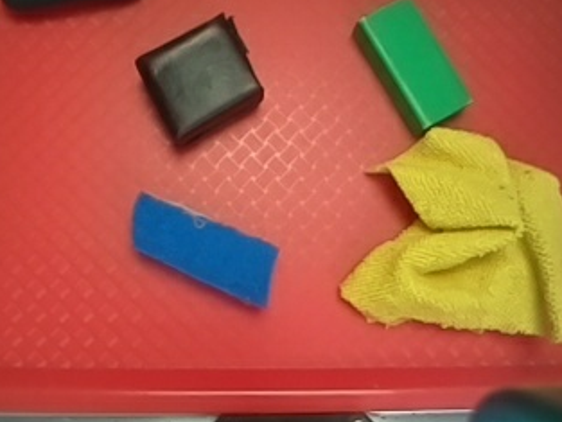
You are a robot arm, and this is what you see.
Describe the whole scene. A few small items are spread out on a red surface with a woven-looking texture. There is a black leather-like item, a green block, a blue sponge-like piece and a crumpled yellow cloth. Dark shapes are partly visible at the edges of the view.
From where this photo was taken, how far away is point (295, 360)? About 10.5 inches from the camera.
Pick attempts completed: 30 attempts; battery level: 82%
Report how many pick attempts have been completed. 30 attempts
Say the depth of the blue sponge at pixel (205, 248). Roughly 10.0 inches from the viewpoint.
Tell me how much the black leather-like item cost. Can't tell from the photo.
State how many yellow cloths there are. There is one yellow cloth.
